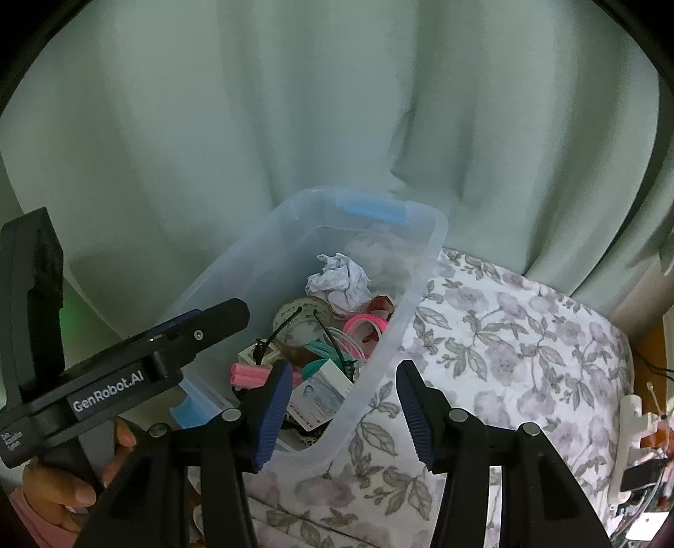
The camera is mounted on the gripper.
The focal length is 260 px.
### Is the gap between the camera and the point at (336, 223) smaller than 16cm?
no

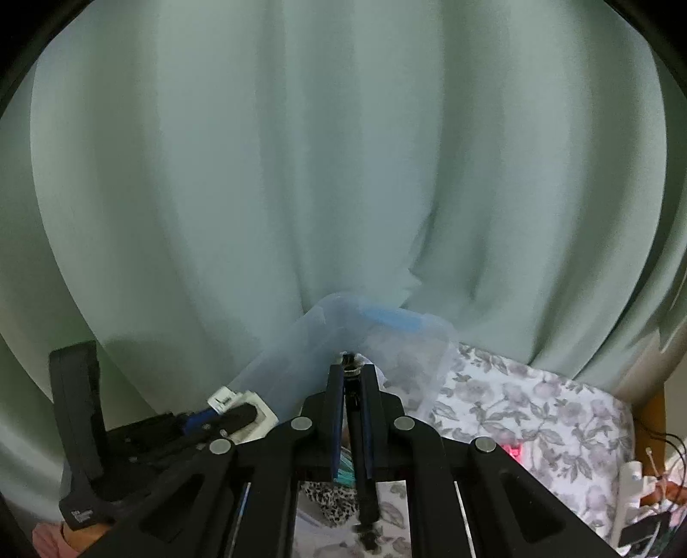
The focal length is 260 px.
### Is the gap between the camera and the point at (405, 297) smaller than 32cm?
no

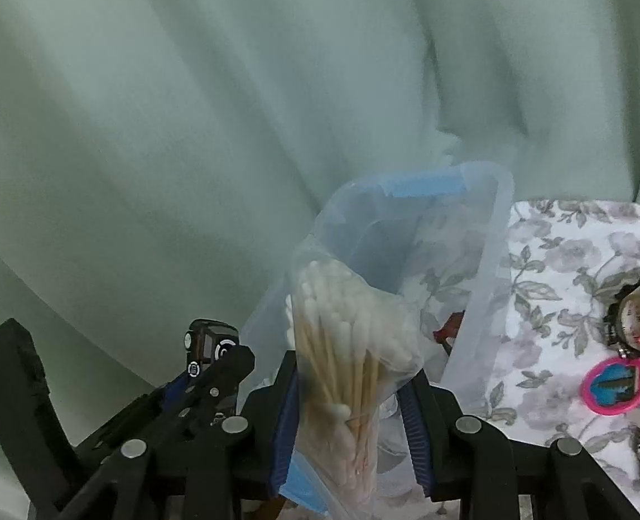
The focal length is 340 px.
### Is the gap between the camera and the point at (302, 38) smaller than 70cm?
yes

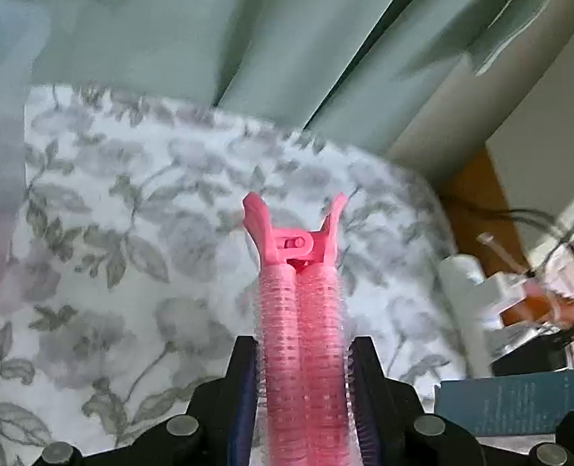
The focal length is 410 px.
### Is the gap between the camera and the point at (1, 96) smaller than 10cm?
no

